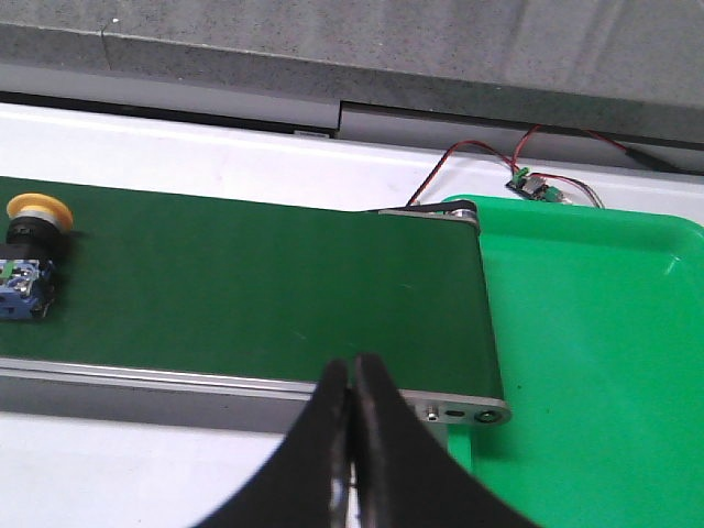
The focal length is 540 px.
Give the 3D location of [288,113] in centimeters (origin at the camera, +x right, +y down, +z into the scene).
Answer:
(-6.3, -14.4, 56.9)

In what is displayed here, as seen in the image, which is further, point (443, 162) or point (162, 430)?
point (443, 162)

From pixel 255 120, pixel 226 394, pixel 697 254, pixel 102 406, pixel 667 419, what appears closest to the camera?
pixel 226 394

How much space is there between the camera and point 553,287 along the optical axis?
0.465 meters

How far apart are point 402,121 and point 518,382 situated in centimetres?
29.4

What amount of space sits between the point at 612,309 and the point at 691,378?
7.4 centimetres

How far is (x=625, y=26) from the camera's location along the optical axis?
2.044 feet

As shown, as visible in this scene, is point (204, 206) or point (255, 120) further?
point (255, 120)

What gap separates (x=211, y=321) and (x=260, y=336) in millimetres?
31

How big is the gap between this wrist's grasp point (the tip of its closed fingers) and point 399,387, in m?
0.207

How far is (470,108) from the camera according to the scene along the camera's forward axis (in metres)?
0.530

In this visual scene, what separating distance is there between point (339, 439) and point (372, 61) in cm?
48.0

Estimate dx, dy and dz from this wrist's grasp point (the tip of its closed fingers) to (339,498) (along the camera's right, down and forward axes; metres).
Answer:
(-0.004, -0.001, -0.049)

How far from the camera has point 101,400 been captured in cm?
33.2

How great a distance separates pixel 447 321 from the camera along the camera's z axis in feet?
1.148

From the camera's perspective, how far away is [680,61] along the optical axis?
580mm

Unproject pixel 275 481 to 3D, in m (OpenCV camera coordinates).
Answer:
(-0.009, 0.029, 0.070)

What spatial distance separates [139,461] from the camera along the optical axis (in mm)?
338

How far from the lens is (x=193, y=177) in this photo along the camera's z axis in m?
0.516

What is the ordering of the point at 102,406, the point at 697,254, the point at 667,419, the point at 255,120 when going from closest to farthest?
the point at 102,406, the point at 667,419, the point at 697,254, the point at 255,120

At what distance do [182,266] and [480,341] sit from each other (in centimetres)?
19.9

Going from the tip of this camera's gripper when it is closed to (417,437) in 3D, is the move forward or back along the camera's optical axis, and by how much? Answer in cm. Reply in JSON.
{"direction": "back", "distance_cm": 3.6}

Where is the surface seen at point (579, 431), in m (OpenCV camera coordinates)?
(0.158, 0.124, 0.375)

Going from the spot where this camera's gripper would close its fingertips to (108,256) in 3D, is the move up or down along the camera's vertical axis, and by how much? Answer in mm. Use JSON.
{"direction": "up", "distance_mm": 28}

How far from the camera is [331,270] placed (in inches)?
14.59

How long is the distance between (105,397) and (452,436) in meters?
0.213
